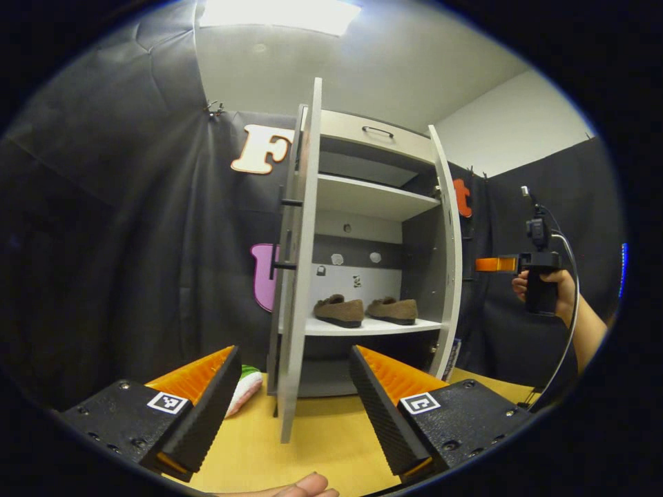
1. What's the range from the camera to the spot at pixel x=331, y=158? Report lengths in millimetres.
About 749 mm
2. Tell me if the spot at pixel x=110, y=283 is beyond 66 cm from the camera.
No
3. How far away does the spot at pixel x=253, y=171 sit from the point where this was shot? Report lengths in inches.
About 32.4 in
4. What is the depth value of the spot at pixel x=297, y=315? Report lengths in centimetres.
About 24.1 cm
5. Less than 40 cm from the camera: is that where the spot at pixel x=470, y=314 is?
No
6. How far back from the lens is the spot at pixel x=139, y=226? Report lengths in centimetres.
About 44.6 cm
